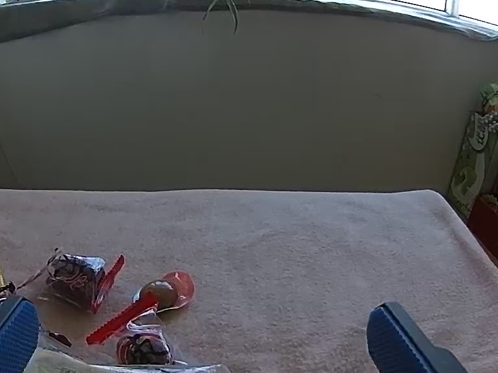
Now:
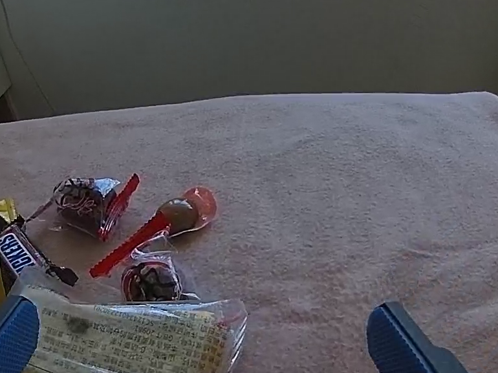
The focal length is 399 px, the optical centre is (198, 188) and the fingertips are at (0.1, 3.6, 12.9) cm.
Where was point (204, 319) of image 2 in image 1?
out of view
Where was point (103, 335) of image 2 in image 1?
out of view
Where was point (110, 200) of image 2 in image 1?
[101, 278]
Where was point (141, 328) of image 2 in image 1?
out of view
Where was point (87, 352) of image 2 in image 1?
out of view
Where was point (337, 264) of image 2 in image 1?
[298, 340]
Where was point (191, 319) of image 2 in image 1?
out of view
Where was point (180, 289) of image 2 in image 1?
[171, 357]
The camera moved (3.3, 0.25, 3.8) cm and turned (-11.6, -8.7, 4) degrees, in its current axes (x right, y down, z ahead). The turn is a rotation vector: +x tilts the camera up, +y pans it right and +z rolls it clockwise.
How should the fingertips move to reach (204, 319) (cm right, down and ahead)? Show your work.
In image 1: out of view, so can't triangulate
Estimated depth ≈ 15.3 cm
Right of the camera ≈ 0.2 cm
Down from the camera ≈ 5.2 cm
From the fingertips = (right, down, depth) − fingertips = (0.2, 5.2, 15.3) − (0.1, 3.6, 12.9) = (0.1, 1.6, 2.4) cm
Would closing now pinch that exact spot? no
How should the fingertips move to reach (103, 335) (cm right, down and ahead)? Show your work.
In image 1: out of view, so can't triangulate
Estimated depth ≈ 14.7 cm
Right of the camera ≈ -3.8 cm
Down from the camera ≈ 5.8 cm
From the fingertips = (right, down, depth) − fingertips = (-3.8, 5.8, 14.7) − (0.1, 3.6, 12.9) = (-3.9, 2.2, 1.8) cm
Would closing now pinch that exact spot? no
